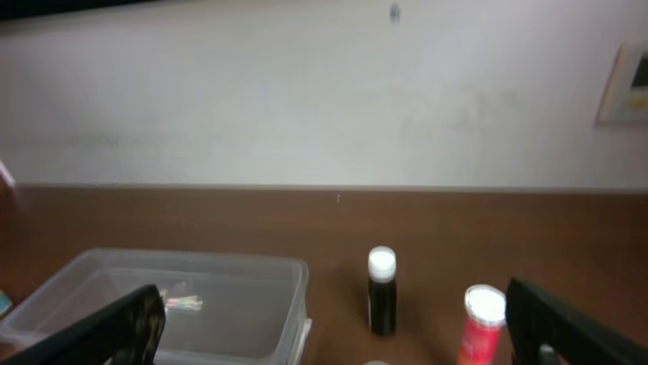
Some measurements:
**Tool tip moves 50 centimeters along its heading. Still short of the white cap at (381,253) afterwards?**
nope

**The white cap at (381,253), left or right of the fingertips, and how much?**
Estimate: 65 millimeters to the right.

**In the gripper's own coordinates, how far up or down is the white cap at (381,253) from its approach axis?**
Shift 152 millimeters down.

